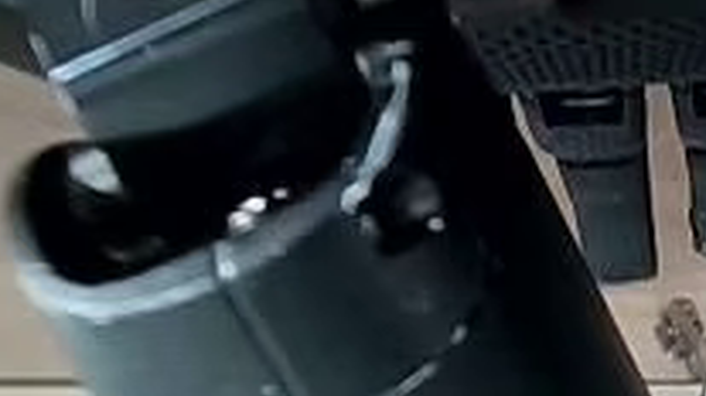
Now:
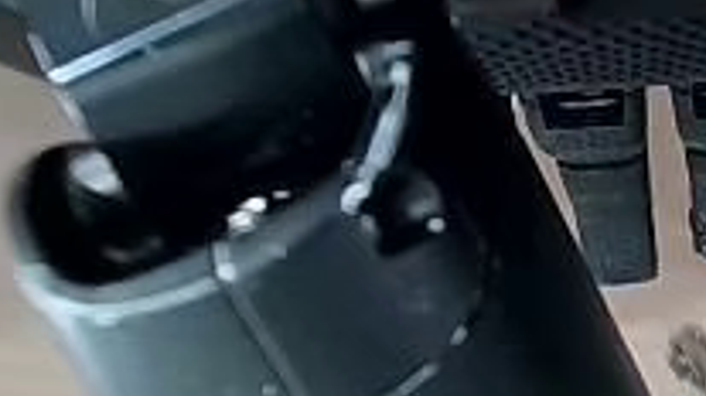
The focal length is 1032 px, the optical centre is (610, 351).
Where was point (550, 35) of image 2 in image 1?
on the gripper
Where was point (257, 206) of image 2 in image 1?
on the gripper
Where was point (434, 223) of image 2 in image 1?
on the gripper
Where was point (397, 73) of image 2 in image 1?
on the gripper
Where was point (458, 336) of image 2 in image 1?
on the gripper
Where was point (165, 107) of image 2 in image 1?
on the gripper
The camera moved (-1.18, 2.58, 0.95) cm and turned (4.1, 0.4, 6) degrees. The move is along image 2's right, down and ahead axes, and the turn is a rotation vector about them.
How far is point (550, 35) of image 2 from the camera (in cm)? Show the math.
In image 1: it moves with the camera, so can't triangulate
Depth ~ 7.6 cm
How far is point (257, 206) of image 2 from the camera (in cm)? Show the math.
In image 1: it moves with the camera, so can't triangulate
Depth ~ 5.5 cm
